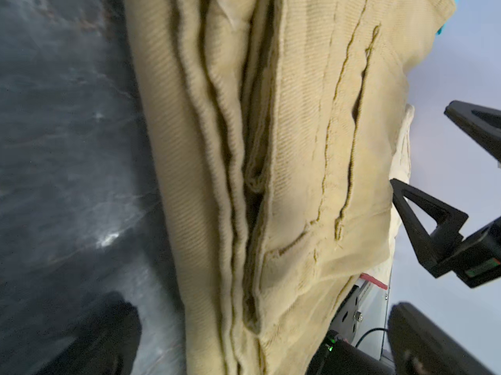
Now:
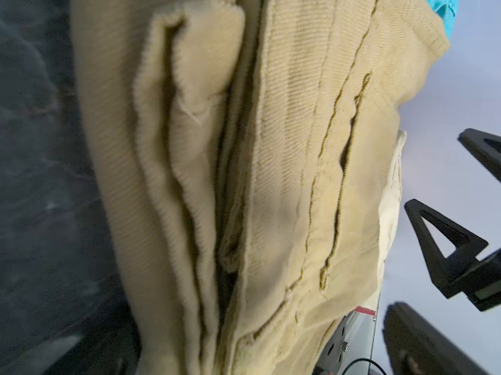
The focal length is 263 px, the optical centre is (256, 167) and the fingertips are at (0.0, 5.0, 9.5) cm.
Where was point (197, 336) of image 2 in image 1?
[230, 239]
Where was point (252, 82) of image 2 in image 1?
[273, 10]
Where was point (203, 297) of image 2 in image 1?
[235, 201]
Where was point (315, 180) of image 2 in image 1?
[330, 122]
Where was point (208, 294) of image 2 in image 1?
[239, 199]
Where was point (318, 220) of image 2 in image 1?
[333, 165]
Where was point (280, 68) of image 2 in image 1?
out of view
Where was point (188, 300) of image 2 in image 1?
[223, 199]
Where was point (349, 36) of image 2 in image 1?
out of view
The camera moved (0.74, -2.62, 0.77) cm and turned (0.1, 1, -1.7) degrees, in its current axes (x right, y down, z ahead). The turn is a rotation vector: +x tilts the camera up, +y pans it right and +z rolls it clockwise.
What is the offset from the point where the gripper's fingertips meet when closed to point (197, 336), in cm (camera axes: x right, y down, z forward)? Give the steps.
Match in image 1: (230, 239)
Lens distortion: small
With the camera's turn undone = (230, 239) rotated by (-0.1, -1, 1.7) degrees = (223, 239)
Disparity in y = 239 − 336 = -97 px
Pixels from centre = 239 − 167 = 72 px
Depth = (focal length × move down − pixels from centre × move ahead) / disparity = (263 × (-2.62) − 72 × 0.77) / (-97) = (-689.06 − 55.44) / (-97) = -744.5 / (-97) = 7.7 cm
Right of the camera ≈ -1.7 cm
Down from the camera ≈ 4.6 cm
From the fingertips = (right, down, depth) − fingertips = (-1.7, 4.6, 7.7) − (0.0, 5.0, 9.5) = (-1.7, -0.4, -1.8) cm
Between the fingers? maybe
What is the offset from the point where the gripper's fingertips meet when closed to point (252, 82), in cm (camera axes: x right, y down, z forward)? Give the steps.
Match in image 1: (273, 10)
Lens distortion: small, but non-square pixels can throw off triangulation
Depth by eye ≈ 7.8 cm
Right of the camera = (x − centre x) × depth / focal length = (252 − 256) × 7.8 / 263 = -0.1 cm
Down from the camera = (y − centre y) × depth / focal length = (82 − 167) × 7.8 / 263 = -2.5 cm
From the fingertips = (right, down, depth) − fingertips = (-0.1, -2.5, 7.8) − (0.0, 5.0, 9.5) = (-0.1, -7.5, -1.7) cm
Between the fingers? no
